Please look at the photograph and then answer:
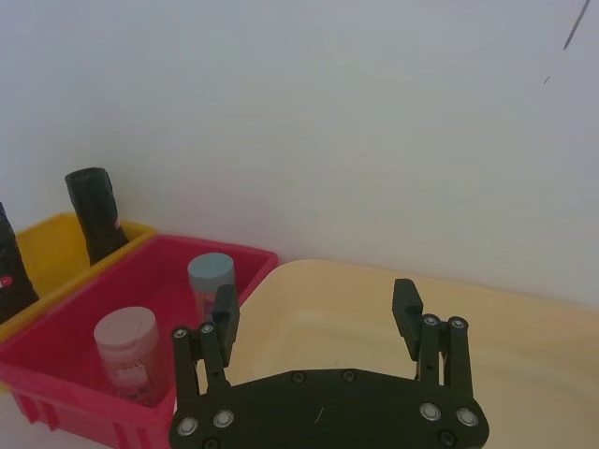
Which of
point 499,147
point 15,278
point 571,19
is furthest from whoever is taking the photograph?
point 15,278

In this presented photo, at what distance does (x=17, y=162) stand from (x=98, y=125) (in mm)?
191

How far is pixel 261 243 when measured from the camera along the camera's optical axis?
0.47 m

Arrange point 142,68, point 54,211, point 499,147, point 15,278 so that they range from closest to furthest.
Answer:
point 499,147 < point 15,278 < point 142,68 < point 54,211

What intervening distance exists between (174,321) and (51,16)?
1.259 ft

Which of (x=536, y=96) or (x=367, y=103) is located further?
(x=367, y=103)

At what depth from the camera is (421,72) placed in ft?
1.04

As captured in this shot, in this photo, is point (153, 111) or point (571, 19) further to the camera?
point (153, 111)

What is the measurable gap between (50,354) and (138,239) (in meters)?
0.17

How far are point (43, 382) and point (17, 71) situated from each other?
41.9 centimetres

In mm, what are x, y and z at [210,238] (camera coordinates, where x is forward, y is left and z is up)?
(490, 121, -19)

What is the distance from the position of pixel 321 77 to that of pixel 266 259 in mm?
217

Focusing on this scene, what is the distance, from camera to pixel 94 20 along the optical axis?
40.8 cm

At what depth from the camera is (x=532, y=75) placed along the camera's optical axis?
0.939ft

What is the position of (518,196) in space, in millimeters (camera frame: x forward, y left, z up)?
(332, -198, 25)

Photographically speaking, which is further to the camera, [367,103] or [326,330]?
[326,330]

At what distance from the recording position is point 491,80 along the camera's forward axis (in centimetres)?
29.9

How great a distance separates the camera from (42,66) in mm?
462

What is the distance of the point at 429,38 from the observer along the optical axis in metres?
0.30

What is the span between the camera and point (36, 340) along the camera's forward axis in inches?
13.22

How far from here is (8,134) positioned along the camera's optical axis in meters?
0.54

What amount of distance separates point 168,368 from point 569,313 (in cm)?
40.4

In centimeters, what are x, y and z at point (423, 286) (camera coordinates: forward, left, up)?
(39.3, -13.1, -6.7)
